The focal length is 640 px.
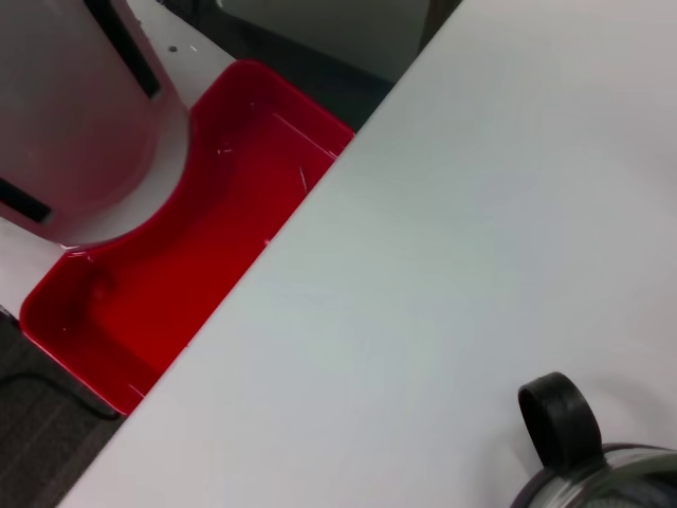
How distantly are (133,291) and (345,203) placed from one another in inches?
21.36

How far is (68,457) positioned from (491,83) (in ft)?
3.579

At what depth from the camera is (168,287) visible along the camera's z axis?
70.4 cm

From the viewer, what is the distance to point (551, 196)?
0.215m

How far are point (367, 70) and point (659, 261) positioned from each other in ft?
2.742

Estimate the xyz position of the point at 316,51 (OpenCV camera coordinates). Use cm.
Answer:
(-4.4, -32.5, 101.6)

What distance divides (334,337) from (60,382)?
1.055 meters

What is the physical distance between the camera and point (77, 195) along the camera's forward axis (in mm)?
582

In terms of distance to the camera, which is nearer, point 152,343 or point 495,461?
point 495,461

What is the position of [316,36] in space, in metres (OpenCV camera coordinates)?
(-0.042, -0.331, 0.965)

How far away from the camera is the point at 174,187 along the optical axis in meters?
0.669

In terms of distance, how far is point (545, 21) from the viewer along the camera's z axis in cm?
22.8

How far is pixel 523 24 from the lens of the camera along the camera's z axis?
228 mm

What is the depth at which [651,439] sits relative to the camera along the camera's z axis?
0.649 ft

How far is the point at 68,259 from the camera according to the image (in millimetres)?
658

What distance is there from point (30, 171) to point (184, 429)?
1.267ft

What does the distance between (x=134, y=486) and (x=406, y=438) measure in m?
0.084

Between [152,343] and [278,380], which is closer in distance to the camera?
[278,380]

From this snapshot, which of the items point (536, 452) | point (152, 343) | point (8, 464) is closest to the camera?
point (536, 452)

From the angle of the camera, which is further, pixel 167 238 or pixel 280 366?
pixel 167 238

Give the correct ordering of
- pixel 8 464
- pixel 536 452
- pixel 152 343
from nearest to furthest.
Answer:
pixel 536 452 < pixel 152 343 < pixel 8 464

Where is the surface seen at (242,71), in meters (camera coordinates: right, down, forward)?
(-0.109, -0.198, 0.684)

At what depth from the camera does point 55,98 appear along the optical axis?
0.474 metres
